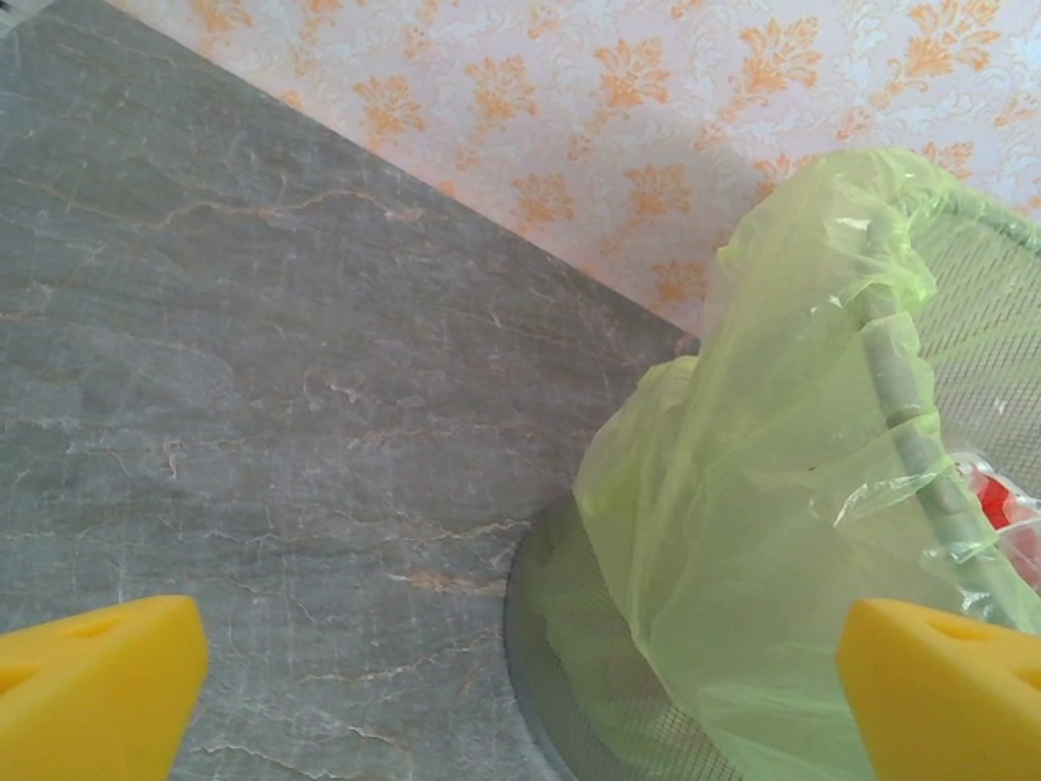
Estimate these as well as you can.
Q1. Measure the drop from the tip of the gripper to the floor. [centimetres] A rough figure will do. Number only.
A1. 27

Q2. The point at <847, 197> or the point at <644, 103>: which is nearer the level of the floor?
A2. point at <644, 103>

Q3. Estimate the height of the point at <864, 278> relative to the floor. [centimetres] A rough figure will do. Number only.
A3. 28

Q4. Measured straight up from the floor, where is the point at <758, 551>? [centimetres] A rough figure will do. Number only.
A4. 23

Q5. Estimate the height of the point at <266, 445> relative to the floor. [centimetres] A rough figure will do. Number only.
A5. 0

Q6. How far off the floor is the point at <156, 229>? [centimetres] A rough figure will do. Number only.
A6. 0

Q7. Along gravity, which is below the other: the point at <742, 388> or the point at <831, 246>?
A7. point at <742, 388>

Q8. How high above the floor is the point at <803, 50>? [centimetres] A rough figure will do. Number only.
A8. 23

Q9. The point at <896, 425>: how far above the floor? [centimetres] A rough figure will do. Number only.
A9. 27

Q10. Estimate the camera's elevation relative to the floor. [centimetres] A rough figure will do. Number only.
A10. 36

